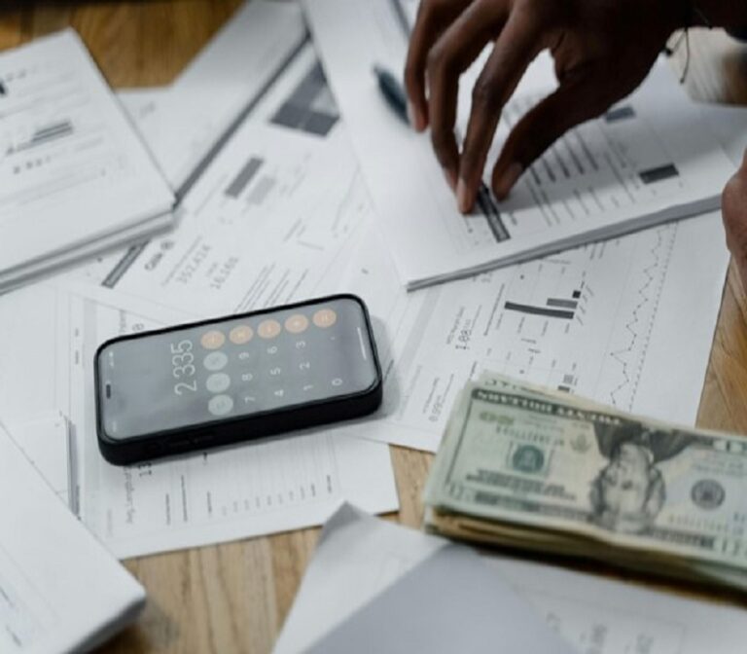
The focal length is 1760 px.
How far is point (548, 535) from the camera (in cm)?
80.7
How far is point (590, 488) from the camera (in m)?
0.82
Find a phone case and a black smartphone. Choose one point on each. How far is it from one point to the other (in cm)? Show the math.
Phone case: at (239, 422), depth ~ 86.0 cm
Black smartphone: at (234, 379), depth ~ 87.7 cm
Gap in the image plane ~ 2.1 cm
Depth gap = 87.7 - 86.0 = 1.7 cm
Straight-line distance = sqrt(gap in the image plane**2 + depth gap**2) = sqrt(2.1**2 + 1.7**2) = 2.7 cm
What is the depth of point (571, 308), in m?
0.92
